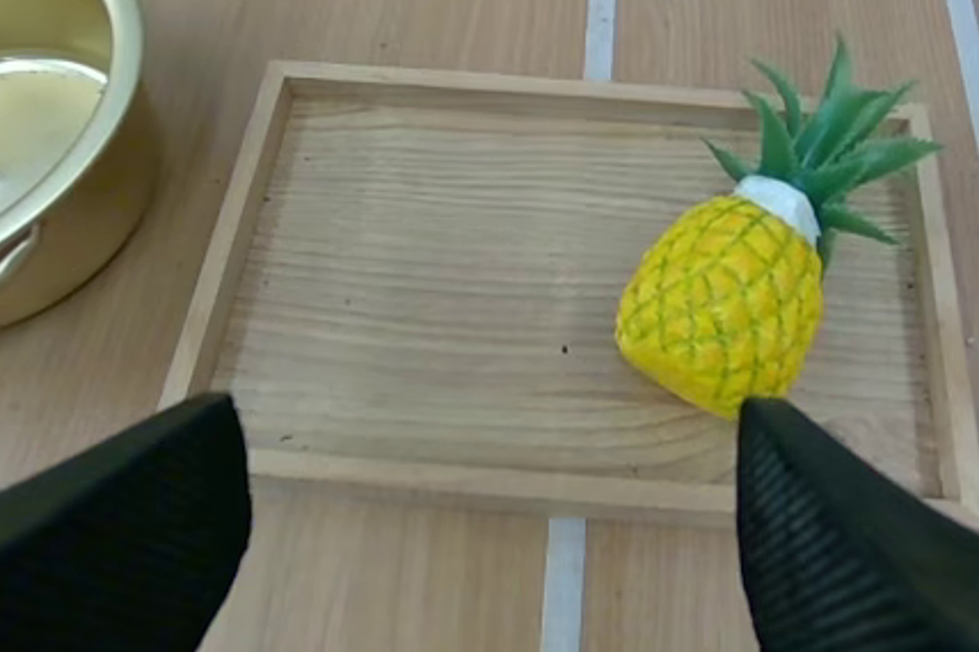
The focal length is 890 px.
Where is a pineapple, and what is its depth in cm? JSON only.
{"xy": [726, 296], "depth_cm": 25.8}
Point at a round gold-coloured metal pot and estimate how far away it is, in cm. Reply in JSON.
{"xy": [3, 131], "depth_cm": 35.5}
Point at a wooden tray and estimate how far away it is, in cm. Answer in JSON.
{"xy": [431, 234], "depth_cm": 33.1}
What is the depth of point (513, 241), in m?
0.330
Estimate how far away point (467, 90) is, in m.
0.347
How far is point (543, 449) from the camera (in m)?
0.291
